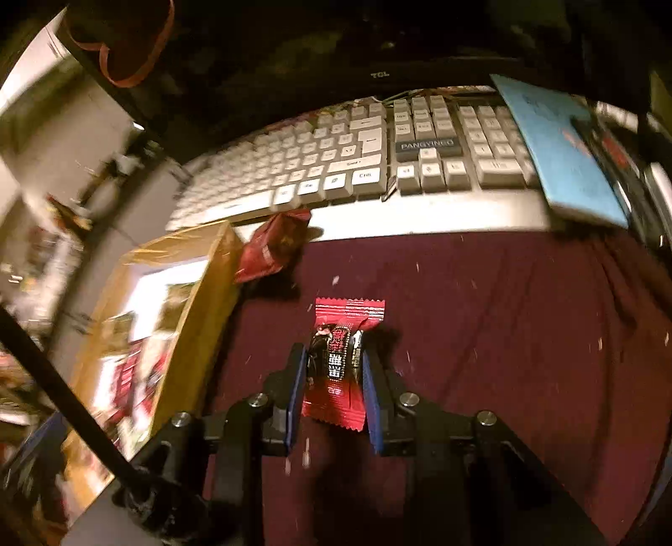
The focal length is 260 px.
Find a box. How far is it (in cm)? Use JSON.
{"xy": [213, 296], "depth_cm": 16.9}
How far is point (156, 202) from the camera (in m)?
0.862
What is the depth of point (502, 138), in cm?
14.8
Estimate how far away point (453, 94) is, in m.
0.187
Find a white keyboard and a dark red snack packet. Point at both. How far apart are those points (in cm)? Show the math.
White keyboard: at (458, 164), depth ≈ 15.6 cm
Dark red snack packet: at (276, 241), depth ≈ 17.3 cm
Gap in the image plane ≈ 14.0 cm
Depth gap = 17.3 - 15.6 = 1.7 cm
Straight-line distance = √(gap in the image plane² + depth gap²) = √(14.0² + 1.7²) = 14.1 cm
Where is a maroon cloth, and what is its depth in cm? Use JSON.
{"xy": [547, 330], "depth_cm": 10.0}
